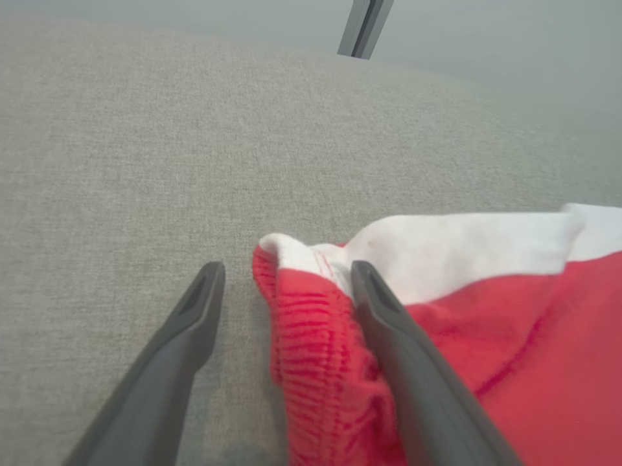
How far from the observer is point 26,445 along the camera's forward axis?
83mm

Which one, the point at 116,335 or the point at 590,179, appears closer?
the point at 116,335

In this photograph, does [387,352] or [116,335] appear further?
[116,335]

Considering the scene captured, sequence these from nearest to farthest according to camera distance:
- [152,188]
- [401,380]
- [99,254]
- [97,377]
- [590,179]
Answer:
[401,380], [97,377], [99,254], [152,188], [590,179]

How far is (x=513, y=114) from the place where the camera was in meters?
0.33

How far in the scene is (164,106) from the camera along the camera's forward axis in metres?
0.19

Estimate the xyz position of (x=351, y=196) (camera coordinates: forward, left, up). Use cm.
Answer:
(17.9, -2.3, 2.0)

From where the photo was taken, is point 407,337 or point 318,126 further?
point 318,126

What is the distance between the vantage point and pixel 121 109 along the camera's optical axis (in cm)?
17.8

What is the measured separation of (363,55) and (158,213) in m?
0.60

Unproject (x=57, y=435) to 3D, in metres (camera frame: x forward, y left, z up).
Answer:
(0.087, 0.077, -0.062)

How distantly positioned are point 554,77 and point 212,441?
0.94 meters

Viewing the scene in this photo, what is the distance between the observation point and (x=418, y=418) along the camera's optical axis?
0.06 metres

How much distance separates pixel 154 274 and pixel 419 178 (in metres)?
0.16

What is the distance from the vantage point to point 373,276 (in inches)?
3.70

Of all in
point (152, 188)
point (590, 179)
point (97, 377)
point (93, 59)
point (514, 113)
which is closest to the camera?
point (97, 377)

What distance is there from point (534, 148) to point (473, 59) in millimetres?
480

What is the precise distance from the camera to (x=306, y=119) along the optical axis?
216 millimetres

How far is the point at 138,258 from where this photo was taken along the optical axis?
12.5cm

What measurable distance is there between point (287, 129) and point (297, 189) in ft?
0.17

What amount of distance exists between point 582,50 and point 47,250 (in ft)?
3.12

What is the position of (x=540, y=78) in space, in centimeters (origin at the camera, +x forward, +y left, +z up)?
(71.4, -50.2, 33.8)

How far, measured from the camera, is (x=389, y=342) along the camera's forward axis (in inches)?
3.00
